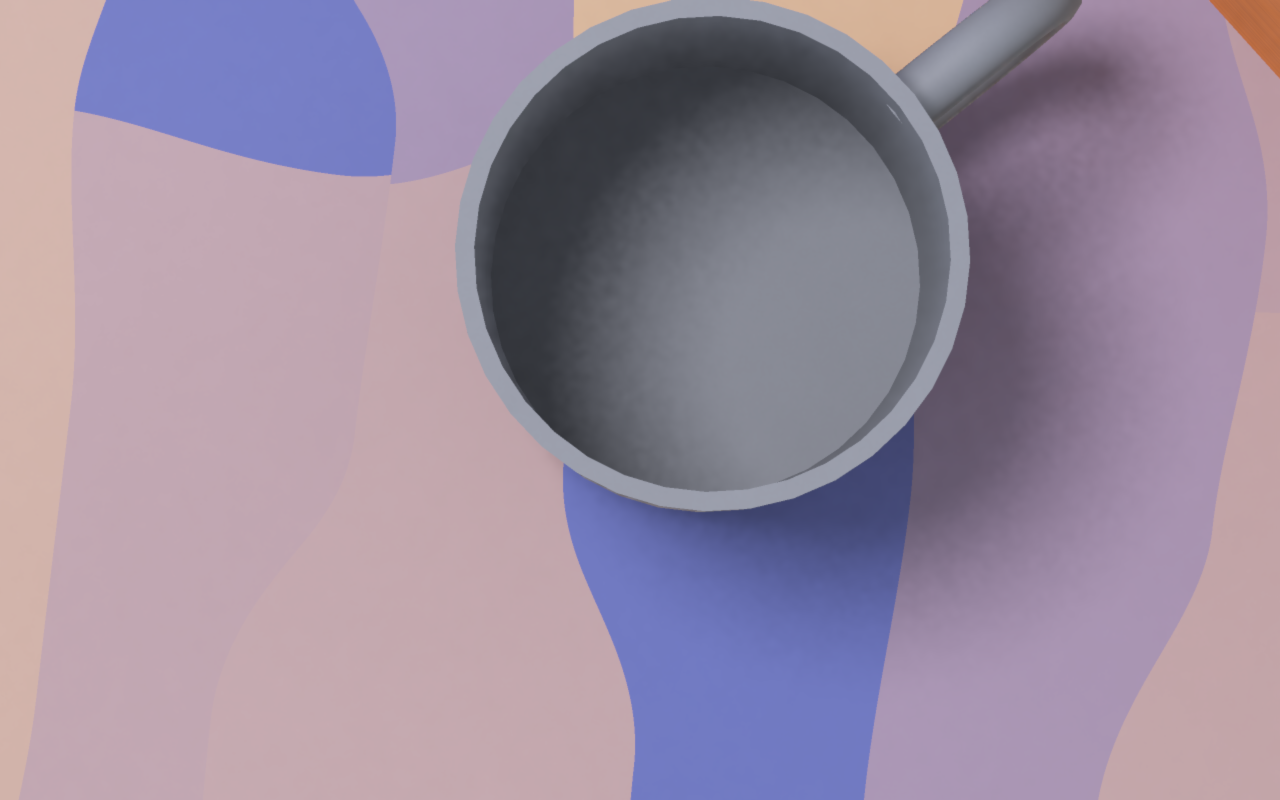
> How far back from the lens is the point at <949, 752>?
About 73.0cm.
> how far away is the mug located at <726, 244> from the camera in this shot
About 72.8cm.
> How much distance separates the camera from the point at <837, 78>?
About 68.6cm.
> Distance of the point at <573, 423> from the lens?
About 72.7cm.
